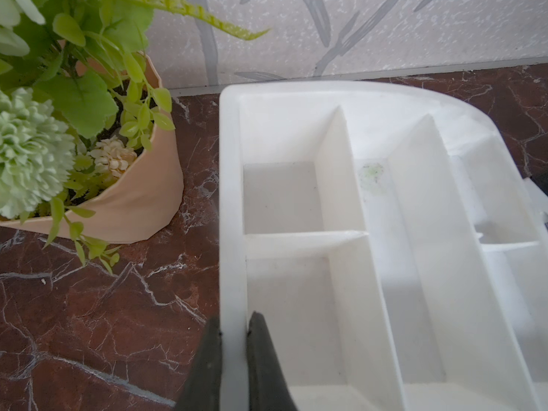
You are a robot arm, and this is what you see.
<question>If this image were rotated 180 degrees, which side of the potted plant located at (29, 127) would the gripper be on, right or left?</question>
<answer>left</answer>
<question>A vertical line starts at the photo's centre and slides sideways. To cross the potted plant located at (29, 127) before reaching a side edge, which way should it slide, left or right?</question>
<answer>left</answer>
<question>Moving the plant pot located at (135, 207) away from the photo's centre by pulling: which side is the puller on, right or left?</question>
<answer>left</answer>
